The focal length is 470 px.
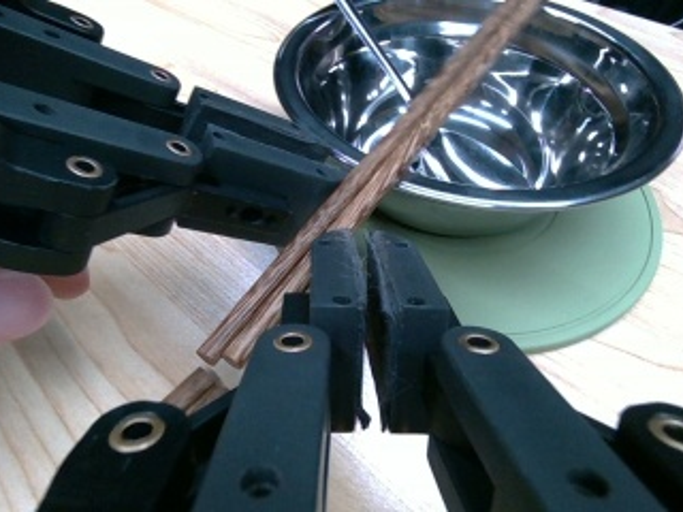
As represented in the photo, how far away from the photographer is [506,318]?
0.513 feet

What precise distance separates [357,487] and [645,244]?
0.140 m

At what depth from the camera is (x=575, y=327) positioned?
15.6 cm

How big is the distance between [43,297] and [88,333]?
73 millimetres

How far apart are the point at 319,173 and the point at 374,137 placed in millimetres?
97

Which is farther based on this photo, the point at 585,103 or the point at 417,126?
the point at 585,103

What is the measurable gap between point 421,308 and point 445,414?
0.053ft

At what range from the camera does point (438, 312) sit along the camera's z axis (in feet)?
0.231

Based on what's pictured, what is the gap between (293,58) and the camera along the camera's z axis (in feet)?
0.544

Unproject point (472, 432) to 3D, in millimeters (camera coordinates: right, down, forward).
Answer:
(16, 22, 58)

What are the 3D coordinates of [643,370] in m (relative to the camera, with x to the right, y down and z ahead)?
(0.096, 0.036, 0.151)

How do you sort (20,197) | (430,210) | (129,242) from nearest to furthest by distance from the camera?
(20,197) < (430,210) < (129,242)

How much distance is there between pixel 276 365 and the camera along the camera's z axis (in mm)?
62

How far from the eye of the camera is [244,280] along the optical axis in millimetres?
167

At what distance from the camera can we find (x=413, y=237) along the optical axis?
0.176 meters

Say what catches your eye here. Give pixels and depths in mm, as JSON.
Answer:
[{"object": "shiny steel bowl", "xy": [511, 105], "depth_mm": 199}, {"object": "round green coaster", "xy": [551, 289], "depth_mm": 165}]

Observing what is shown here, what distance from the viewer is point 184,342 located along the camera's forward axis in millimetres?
151
